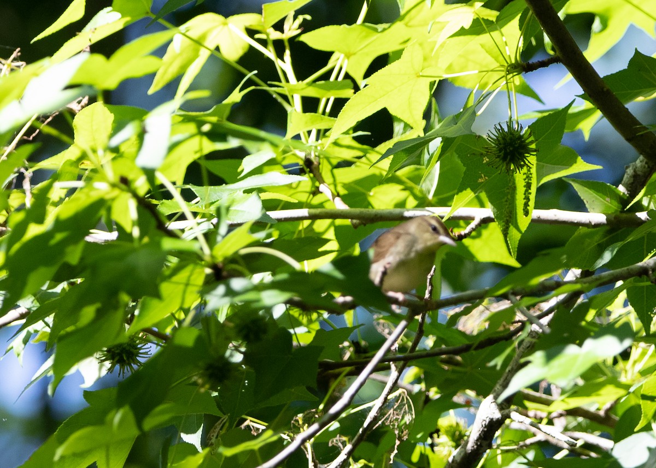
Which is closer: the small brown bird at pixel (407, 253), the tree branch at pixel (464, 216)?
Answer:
Between the small brown bird at pixel (407, 253) and the tree branch at pixel (464, 216), the one more in the foreground is the small brown bird.
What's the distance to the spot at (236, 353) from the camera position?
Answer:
The camera sees the spot at (236, 353) at a depth of 60 cm.
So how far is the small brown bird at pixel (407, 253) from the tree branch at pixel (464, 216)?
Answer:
As the crow flies, the small brown bird at pixel (407, 253) to the tree branch at pixel (464, 216) is 11 cm.
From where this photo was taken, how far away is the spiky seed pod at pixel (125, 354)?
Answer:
From the lens, the spiky seed pod at pixel (125, 354) is about 69 cm away.
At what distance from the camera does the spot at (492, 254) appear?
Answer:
The spot at (492, 254) lies at roughly 79 cm from the camera.
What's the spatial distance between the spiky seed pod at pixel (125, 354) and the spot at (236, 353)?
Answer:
Going straight from the spiky seed pod at pixel (125, 354) to the spot at (236, 353) covers 13 cm.
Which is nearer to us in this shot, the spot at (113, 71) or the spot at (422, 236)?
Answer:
Comparing the spot at (113, 71) with the spot at (422, 236), the nearer to the camera is the spot at (113, 71).
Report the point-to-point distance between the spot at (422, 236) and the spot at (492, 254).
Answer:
A straight line from the spot at (422, 236) to the spot at (492, 254) would be 21 cm long.
